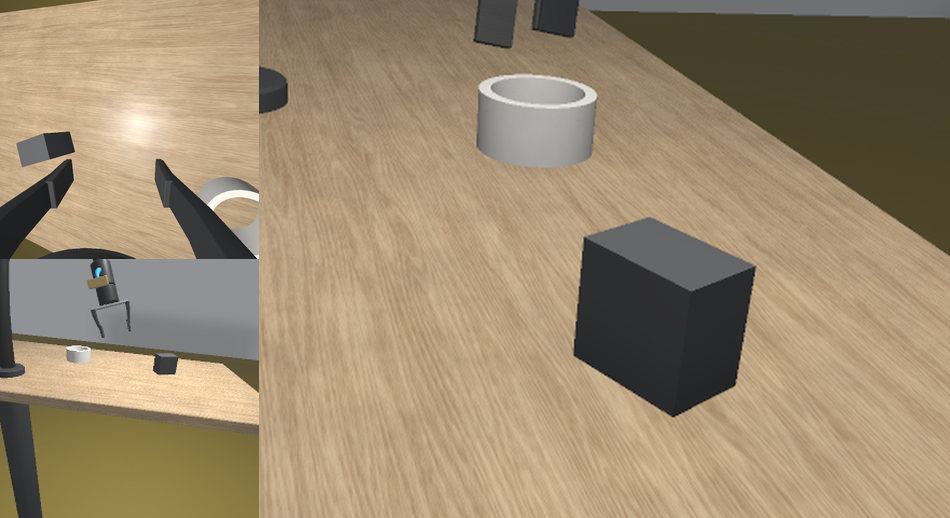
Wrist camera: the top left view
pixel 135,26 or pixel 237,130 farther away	pixel 135,26
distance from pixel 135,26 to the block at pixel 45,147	28 cm
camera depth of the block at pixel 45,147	25 cm
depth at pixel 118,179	29 cm
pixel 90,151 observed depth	30 cm
